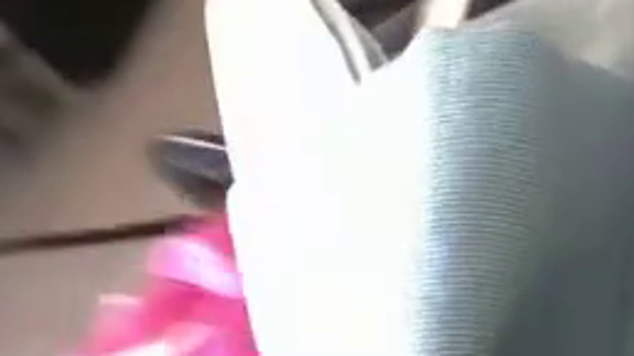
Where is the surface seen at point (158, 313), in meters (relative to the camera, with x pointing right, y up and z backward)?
(-0.087, -0.075, -0.437)

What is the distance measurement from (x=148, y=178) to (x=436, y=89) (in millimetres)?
2843

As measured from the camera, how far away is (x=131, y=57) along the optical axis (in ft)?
12.254

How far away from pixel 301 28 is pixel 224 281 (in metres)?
0.201

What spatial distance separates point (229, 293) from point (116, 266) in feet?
7.817

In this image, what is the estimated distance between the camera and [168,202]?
2665 mm

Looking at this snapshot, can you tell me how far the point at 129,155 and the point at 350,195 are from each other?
3083mm

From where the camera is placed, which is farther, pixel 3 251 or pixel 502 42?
pixel 3 251

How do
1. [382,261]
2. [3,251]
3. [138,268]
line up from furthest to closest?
[3,251] > [138,268] > [382,261]

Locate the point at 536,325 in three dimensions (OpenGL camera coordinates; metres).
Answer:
(0.030, -0.020, -0.106)

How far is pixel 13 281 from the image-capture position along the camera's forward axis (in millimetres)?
3071

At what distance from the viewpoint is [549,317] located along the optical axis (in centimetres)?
10.7

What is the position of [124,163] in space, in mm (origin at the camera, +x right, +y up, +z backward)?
(-732, 48, -3103)

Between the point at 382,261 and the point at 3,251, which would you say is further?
the point at 3,251

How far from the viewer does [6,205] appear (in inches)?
141.98

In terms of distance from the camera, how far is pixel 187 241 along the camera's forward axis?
399mm

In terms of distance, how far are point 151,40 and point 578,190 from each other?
3.723 m

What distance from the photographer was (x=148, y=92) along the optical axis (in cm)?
336.8

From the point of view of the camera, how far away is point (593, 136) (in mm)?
115

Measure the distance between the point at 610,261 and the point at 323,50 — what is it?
0.226ft

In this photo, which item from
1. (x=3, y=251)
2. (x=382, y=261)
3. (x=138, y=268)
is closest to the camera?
(x=382, y=261)

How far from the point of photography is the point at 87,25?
3612 mm
